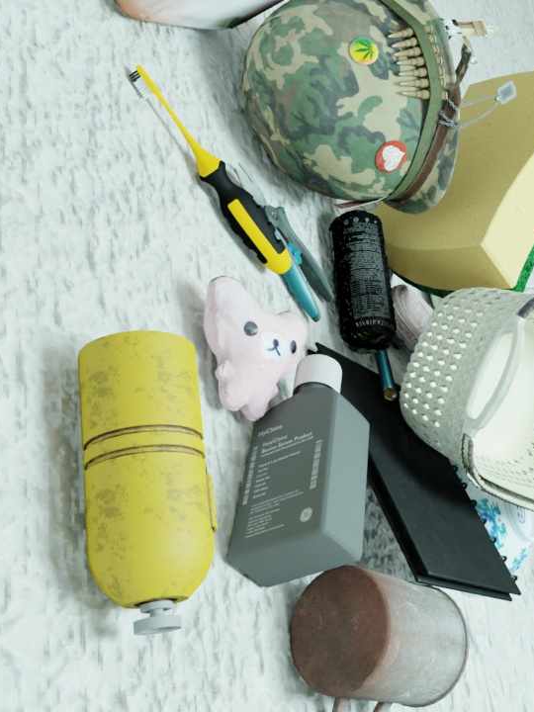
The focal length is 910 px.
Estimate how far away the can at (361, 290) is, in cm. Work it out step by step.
Opposite edges: (358, 210), (368, 352)
Physical size ≈ 13.5 cm
Size in the image = sqrt((368 - 358)^2 + (352 - 210)^2) = 142 px
Depth = focal length * physical size / size in the image = 910 * 13.5 / 142 = 86.5 cm
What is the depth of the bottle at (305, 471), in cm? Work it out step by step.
Opposite edges: (324, 355), (277, 585)
Physical size ≈ 17.0 cm
Size in the image = sqrt((324 - 277)^2 + (585 - 355)^2) = 235 px
Depth = focal length * physical size / size in the image = 910 * 17.0 / 235 = 65.8 cm
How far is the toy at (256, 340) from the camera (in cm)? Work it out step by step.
Opposite edges: (244, 286), (245, 417)
Physical size ≈ 9.7 cm
Size in the image = sqrt((245 - 244)^2 + (417 - 286)^2) = 131 px
Depth = focal length * physical size / size in the image = 910 * 9.7 / 131 = 67.4 cm
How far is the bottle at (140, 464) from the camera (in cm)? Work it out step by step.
Opposite edges: (142, 329), (155, 634)
Physical size ≈ 17.5 cm
Size in the image = sqrt((155 - 142)^2 + (634 - 329)^2) = 305 px
Depth = focal length * physical size / size in the image = 910 * 17.5 / 305 = 52.2 cm
